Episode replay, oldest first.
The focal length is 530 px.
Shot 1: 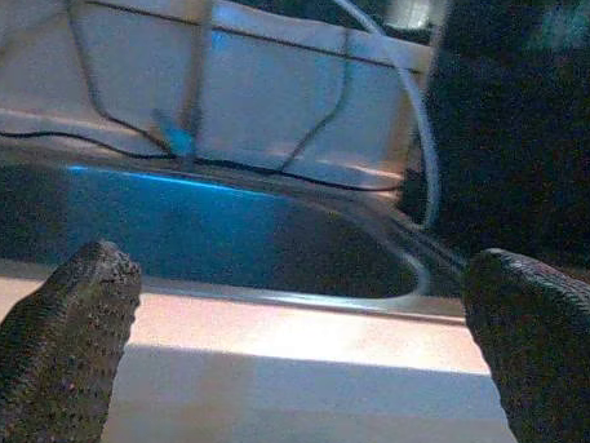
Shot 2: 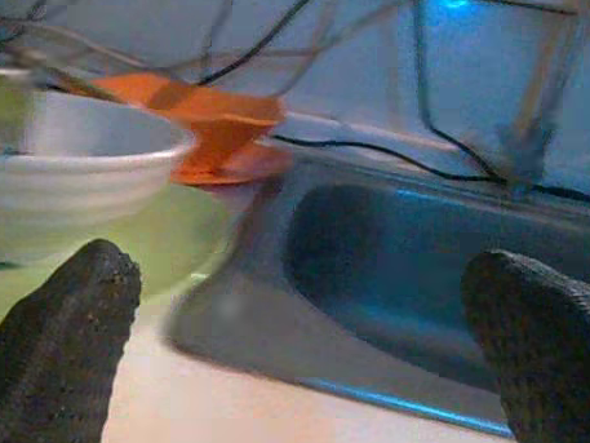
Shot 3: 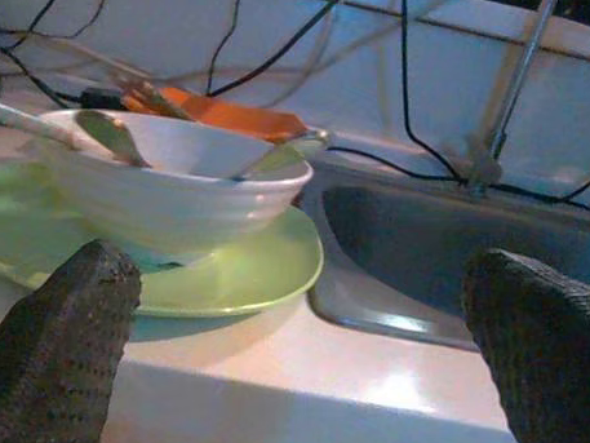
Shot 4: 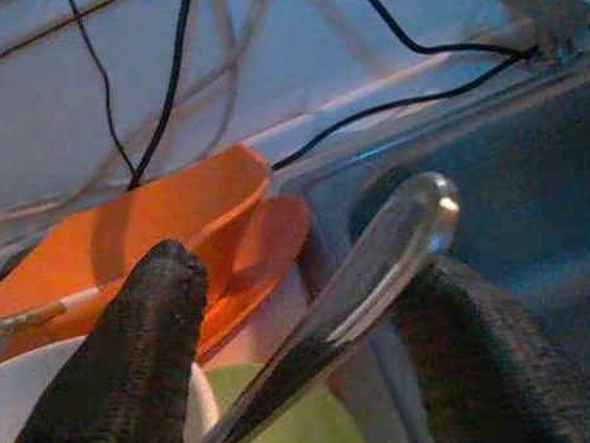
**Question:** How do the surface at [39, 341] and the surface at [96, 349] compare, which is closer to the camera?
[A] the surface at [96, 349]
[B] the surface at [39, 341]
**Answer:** A

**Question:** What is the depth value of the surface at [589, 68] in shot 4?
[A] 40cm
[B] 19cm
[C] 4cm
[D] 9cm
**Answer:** A

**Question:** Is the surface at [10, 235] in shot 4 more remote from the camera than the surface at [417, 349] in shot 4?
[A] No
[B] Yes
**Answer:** B

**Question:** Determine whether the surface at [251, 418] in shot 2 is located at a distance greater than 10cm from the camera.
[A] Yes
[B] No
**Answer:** A

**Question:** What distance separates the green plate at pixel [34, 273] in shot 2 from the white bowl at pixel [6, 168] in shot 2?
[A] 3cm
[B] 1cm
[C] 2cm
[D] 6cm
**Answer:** D

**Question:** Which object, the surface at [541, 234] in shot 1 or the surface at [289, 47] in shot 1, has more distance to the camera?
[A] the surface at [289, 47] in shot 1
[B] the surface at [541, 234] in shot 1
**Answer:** A

